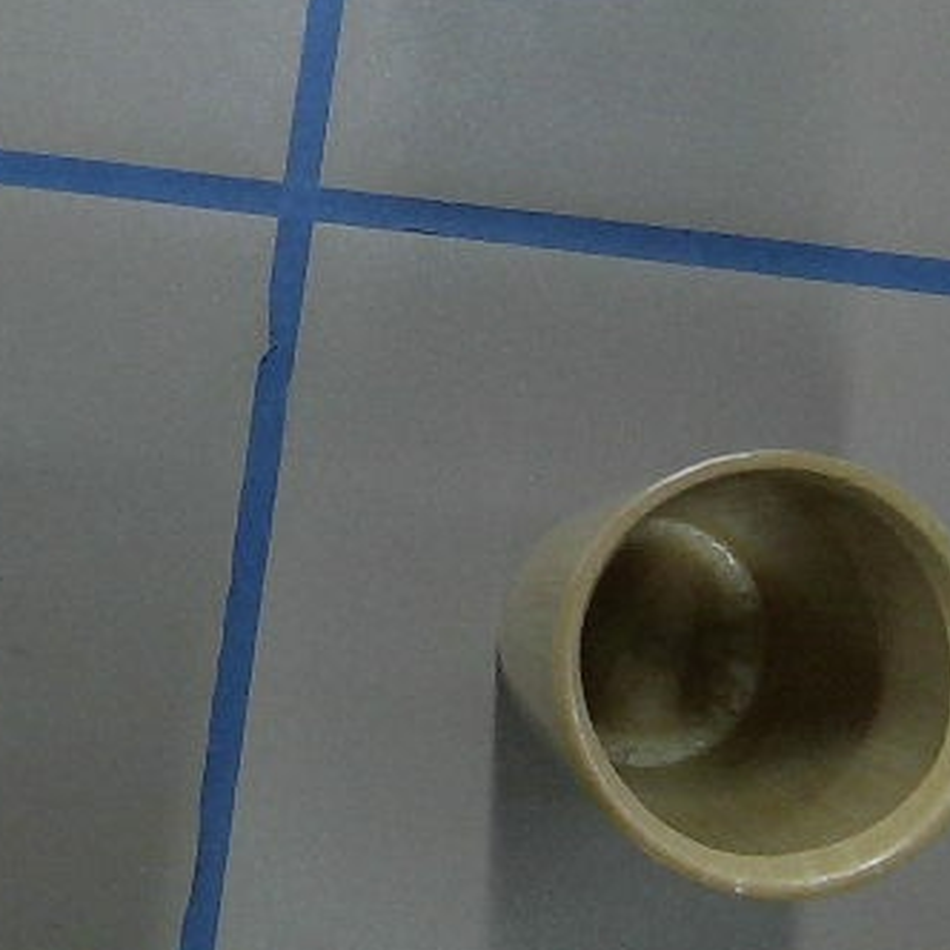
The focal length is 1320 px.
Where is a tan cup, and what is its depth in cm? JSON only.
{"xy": [753, 648], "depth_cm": 36.6}
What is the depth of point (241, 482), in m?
0.379
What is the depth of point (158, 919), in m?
0.377
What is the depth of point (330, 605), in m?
0.378
